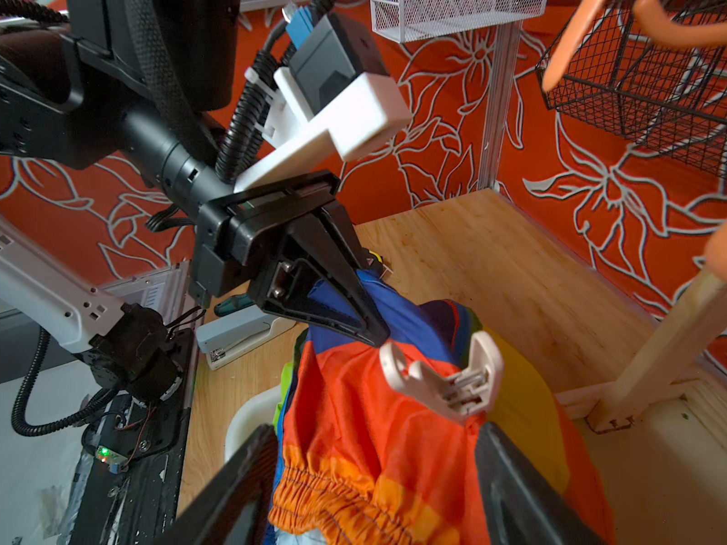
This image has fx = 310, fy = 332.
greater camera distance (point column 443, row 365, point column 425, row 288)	point column 425, row 288
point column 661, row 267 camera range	466 mm
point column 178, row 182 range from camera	186 mm
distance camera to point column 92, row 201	615 mm
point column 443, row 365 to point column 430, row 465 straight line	41 mm
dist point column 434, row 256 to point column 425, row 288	87 mm
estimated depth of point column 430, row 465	137 mm
